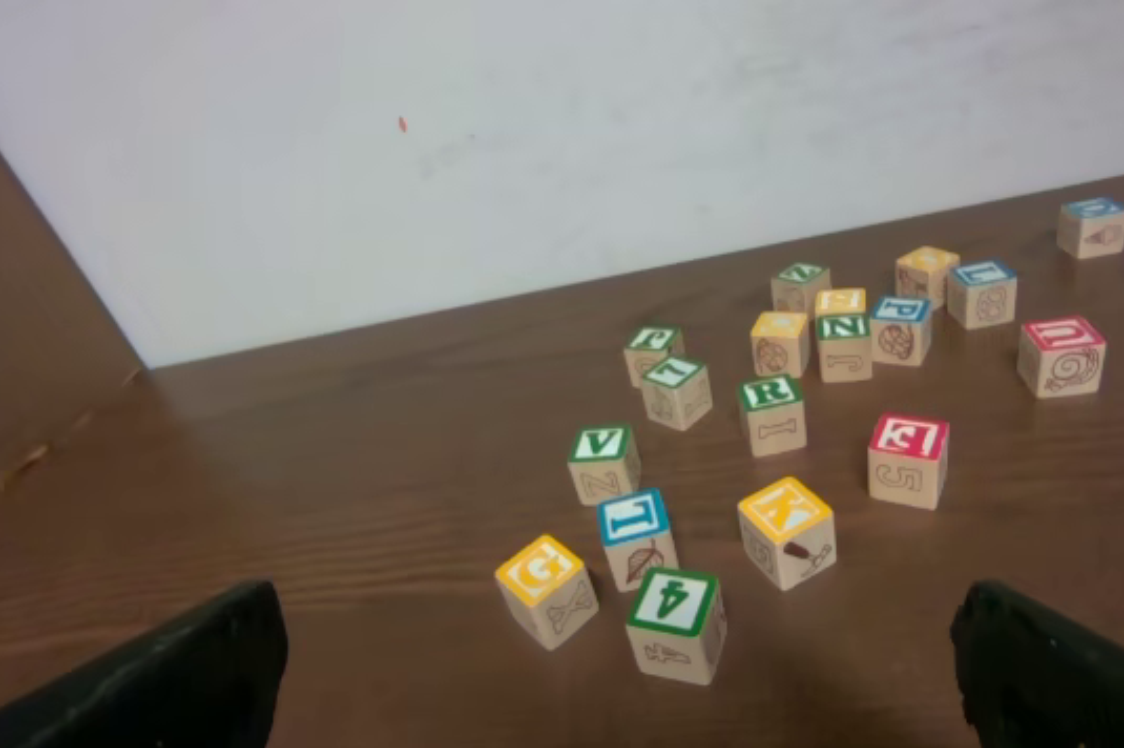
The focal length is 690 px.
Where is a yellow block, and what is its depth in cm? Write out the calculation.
Pixel: (784, 511)
Edges: (755, 524), (813, 495)
Size in the image = sqrt((813 - 755)^2 + (524 - 495)^2) = 65 px
True size: about 2.9 cm
Distance from the camera = focal length * true size / size in the image = 690 * 2.9 / 65 = 30.8 cm
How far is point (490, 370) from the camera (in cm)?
52.0
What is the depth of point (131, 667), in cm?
6.9
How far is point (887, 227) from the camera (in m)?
0.575
